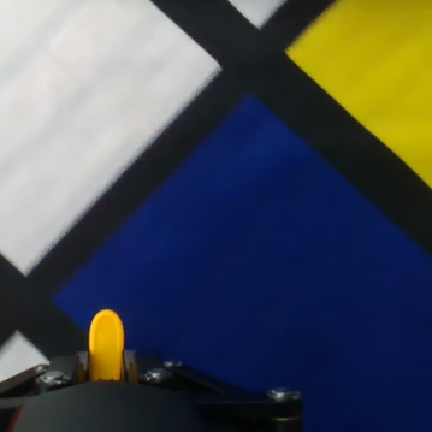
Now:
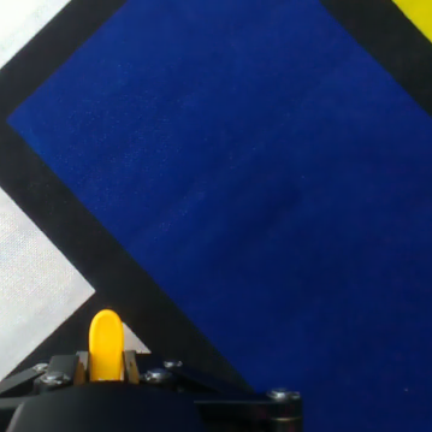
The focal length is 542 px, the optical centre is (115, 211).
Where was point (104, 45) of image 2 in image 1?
[139, 228]
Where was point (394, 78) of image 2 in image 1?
[415, 245]
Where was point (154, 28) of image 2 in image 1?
[185, 210]
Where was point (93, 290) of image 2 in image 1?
out of view
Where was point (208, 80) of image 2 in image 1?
[240, 255]
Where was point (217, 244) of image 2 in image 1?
hidden
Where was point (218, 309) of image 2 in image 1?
out of view
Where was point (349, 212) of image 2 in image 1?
[381, 372]
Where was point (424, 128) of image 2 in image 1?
out of view
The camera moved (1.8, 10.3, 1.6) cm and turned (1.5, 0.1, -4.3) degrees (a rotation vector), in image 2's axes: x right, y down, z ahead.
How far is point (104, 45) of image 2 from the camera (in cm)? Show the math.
Same point in image 1: (139, 228)
Lens distortion: small
Corrected for the turn = (139, 228) rotated by (-1.5, -0.1, 4.3) degrees = (136, 244)
Shift in y = 244 - 45 = 199 px
Pixels from centre = 244 - 211 = 33 px
Depth = (focal length · move down - pixels from centre · move ahead) / shift = (542 · 10.3 - 33 · 1.6) / 199 = (5582.6 - 52.8) / 199 = 5529.8 / 199 = 27.8 cm
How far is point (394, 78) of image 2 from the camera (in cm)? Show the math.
Same point in image 1: (415, 245)
Lens distortion: small
Corrected for the turn = (415, 245) rotated by (-1.5, -0.1, 4.3) degrees = (411, 282)
Shift in y = 282 - 78 = 204 px
Pixels from centre = 282 - 211 = 71 px
Depth = (focal length · move down - pixels from centre · move ahead) / shift = (542 · 10.3 - 71 · 1.6) / 204 = (5582.6 - 113.6) / 204 = 5469 / 204 = 26.8 cm
